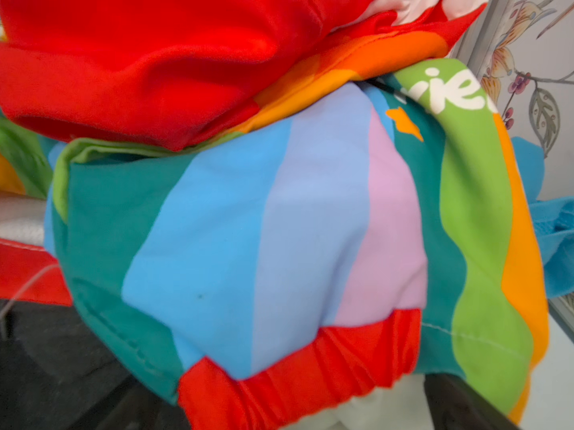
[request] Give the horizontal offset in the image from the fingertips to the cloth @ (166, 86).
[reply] left: 39 mm
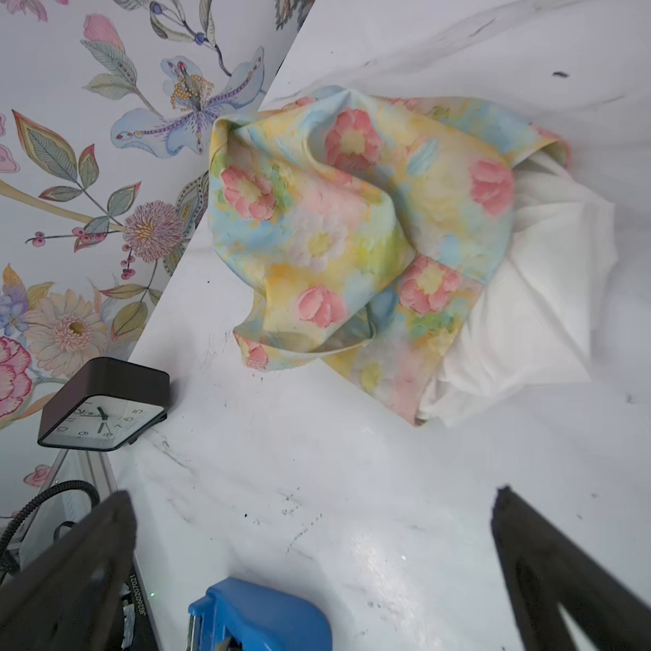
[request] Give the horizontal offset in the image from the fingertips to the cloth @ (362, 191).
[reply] right: 38 mm
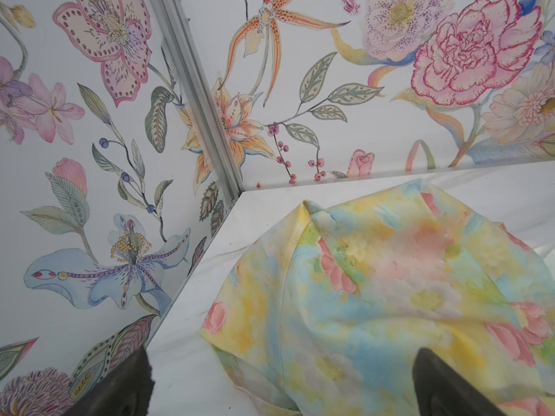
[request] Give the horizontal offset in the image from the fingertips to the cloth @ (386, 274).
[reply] right: 90 mm
